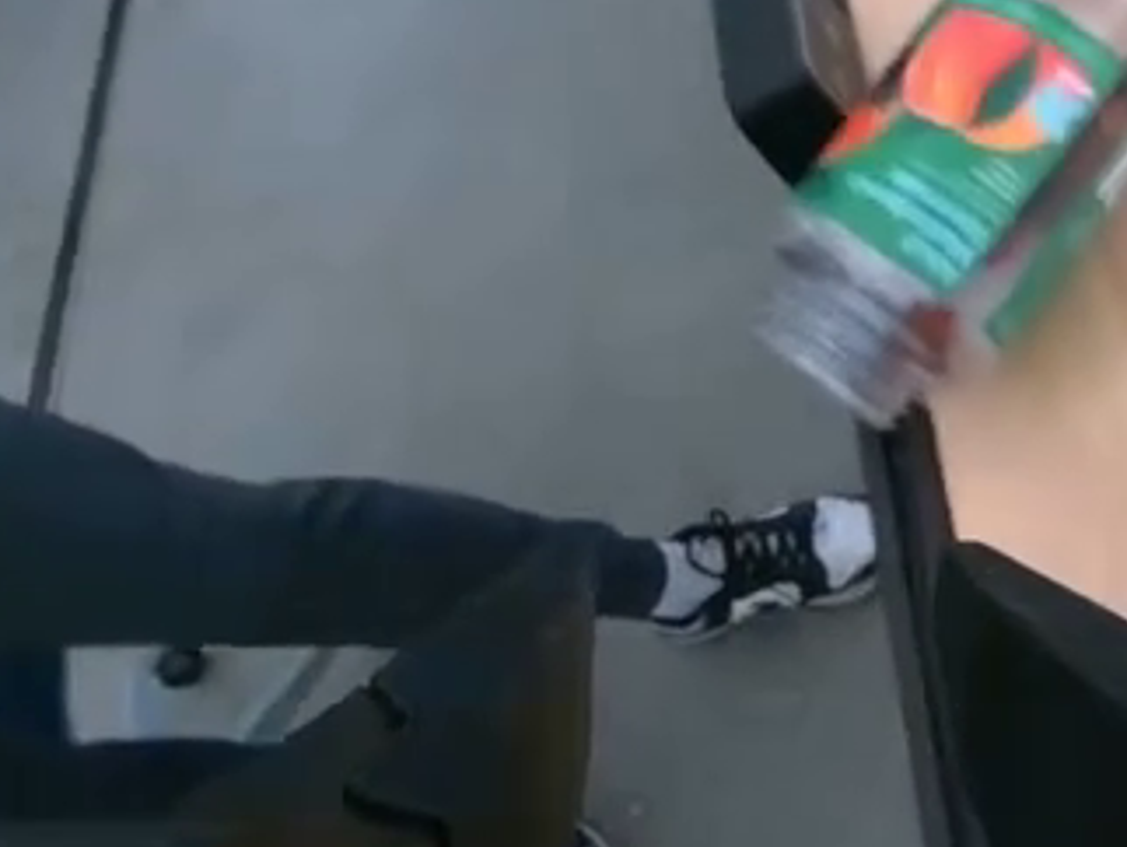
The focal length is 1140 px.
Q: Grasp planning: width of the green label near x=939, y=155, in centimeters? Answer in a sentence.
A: From the image, the width of the green label near x=939, y=155 is estimated at 4.3cm.
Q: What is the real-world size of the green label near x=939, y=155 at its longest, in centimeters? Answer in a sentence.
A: The object referred to as the green label near x=939, y=155 is roughly 6.4cm long.
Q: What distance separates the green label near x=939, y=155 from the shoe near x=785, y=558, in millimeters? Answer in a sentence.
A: Taking depth into account, the green label near x=939, y=155 and the shoe near x=785, y=558 are 946mm apart.
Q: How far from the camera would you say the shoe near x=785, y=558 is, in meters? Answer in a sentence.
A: The depth of the shoe near x=785, y=558 is 1.163m.
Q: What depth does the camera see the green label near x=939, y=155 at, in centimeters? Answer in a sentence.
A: The distance between the lens and the green label near x=939, y=155 is 24.5cm.
